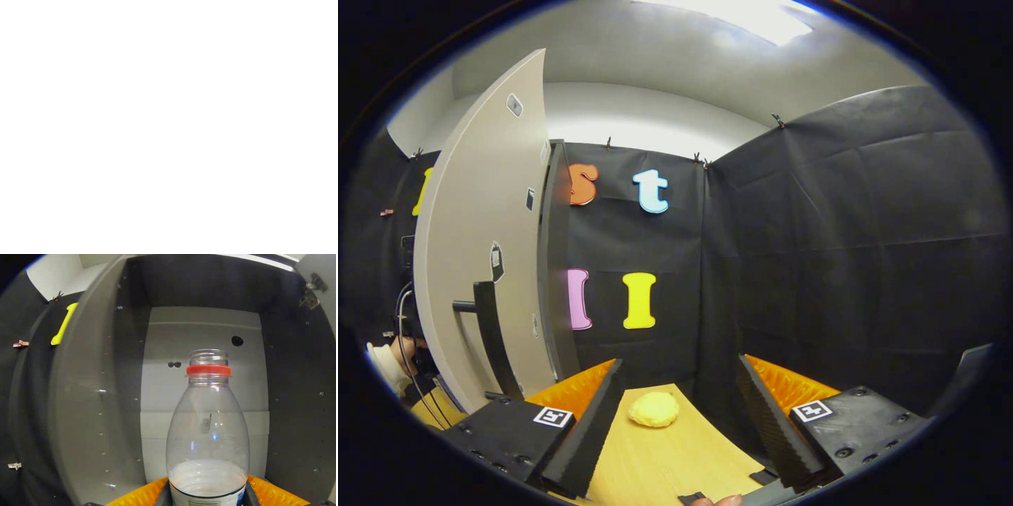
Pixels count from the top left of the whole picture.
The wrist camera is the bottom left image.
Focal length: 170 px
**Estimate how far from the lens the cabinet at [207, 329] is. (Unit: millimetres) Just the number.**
453

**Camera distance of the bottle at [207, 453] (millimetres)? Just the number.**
85

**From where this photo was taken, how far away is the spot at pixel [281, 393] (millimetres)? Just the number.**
320

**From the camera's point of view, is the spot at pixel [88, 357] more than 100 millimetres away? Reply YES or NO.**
YES

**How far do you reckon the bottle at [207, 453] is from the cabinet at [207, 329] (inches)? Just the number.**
17.2

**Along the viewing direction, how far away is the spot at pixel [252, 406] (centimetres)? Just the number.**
38.9

